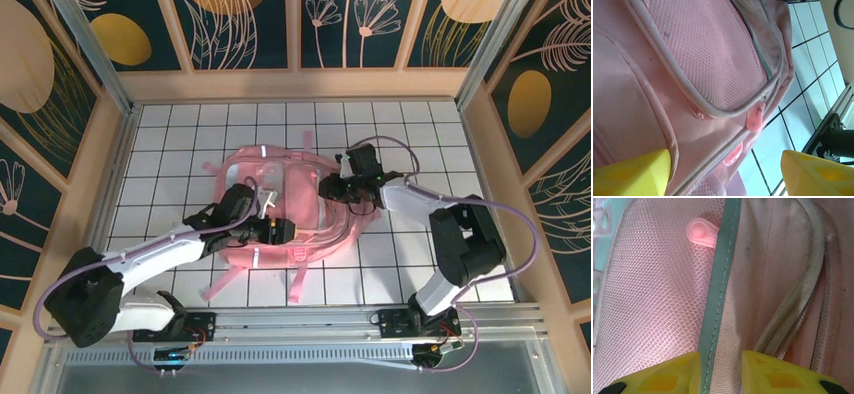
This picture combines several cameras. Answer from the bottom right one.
Hey, is the hand aimed at the grey-green reflective strip located at (719, 275) to within about 46mm? Yes.
If we only count the gripper's forward direction, how far is the grey-green reflective strip located at (719, 275) from the fingertips in millimetres? 20
